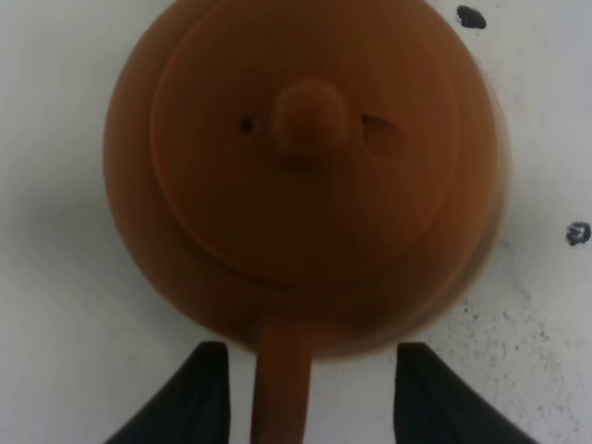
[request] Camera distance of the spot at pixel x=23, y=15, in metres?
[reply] It's 0.154 m away.
